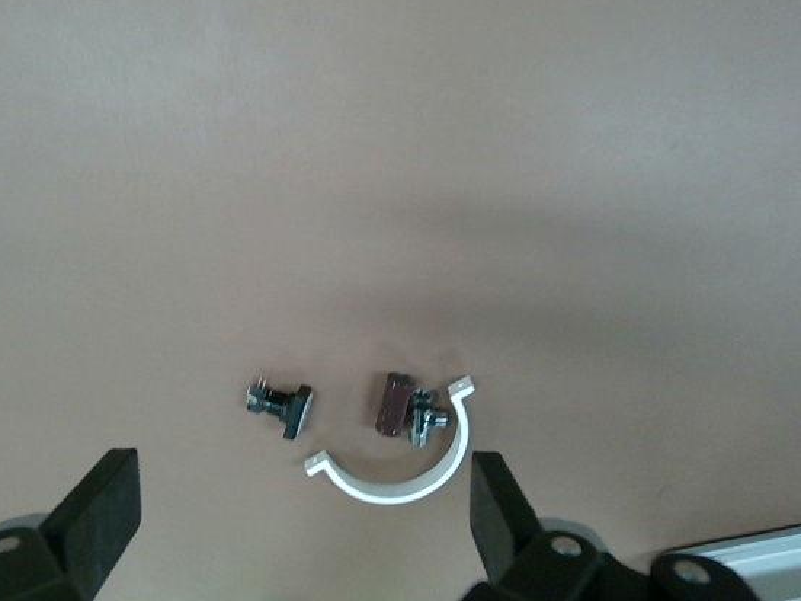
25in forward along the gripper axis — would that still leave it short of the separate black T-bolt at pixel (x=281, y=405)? nope
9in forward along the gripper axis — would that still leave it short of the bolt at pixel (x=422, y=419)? yep
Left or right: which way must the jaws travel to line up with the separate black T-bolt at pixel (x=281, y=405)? left
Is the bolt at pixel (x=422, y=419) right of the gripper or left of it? right
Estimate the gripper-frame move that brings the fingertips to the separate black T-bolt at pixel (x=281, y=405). 2.0in to the left, then 4.5in down, then 16.1in forward
